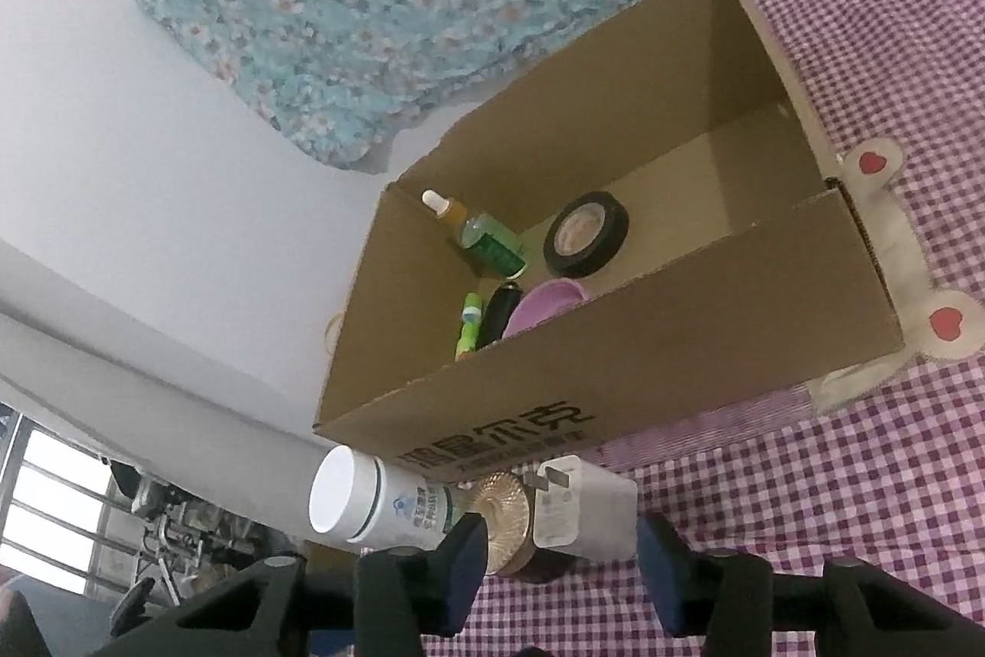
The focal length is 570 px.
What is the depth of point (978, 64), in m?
0.221
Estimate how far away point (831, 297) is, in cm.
18.2
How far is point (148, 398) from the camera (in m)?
0.815
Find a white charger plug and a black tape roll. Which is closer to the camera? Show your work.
White charger plug: pixel (583, 505), depth ≈ 24.0 cm
Black tape roll: pixel (587, 233), depth ≈ 38.2 cm
Compare the depths: 24.0 < 38.2
Closer to the camera: white charger plug
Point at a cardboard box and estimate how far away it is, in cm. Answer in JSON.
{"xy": [744, 285], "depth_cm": 17.9}
